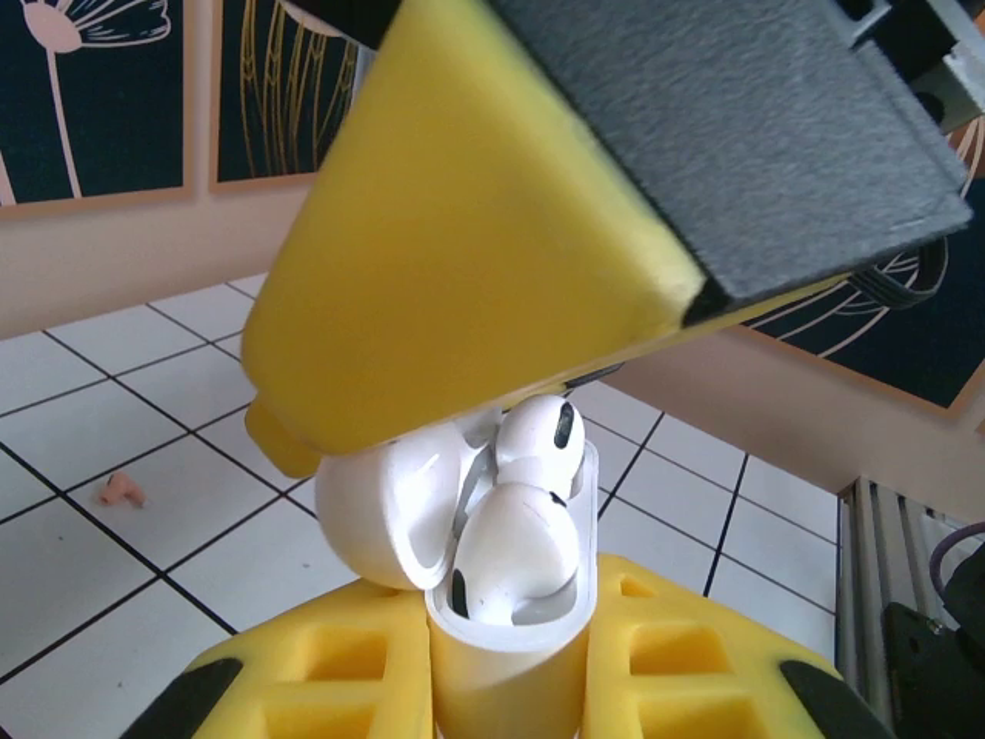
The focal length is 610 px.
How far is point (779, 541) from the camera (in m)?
0.551
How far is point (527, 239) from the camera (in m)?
0.046
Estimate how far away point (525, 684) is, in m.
0.068
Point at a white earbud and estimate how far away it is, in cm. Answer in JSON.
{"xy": [517, 545], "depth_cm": 7.0}
